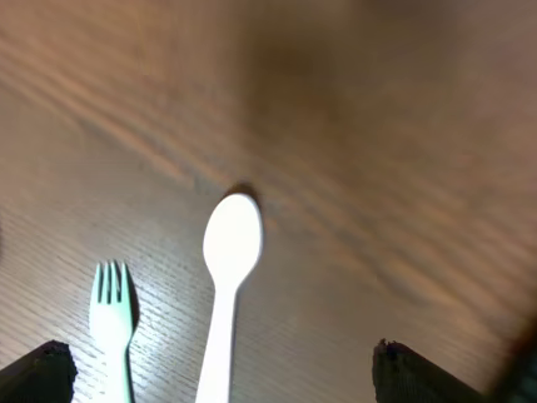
Operator: Quick one: is the teal fork at pixel x=109, y=313 leftward of the tool tip? Format: JSON
Robot: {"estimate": true}
Operator: Robot, how far forward along the gripper's axis is the teal fork at pixel x=109, y=313 from your fingertips (cm)? No need to be exact. Format: JSON
Robot: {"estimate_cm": 12}
Operator: How far must I push the gripper forward so the fingertips line up with the white spoon at pixel x=232, y=243 (cm)? No need to be exact. Format: JSON
Robot: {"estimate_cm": 14}
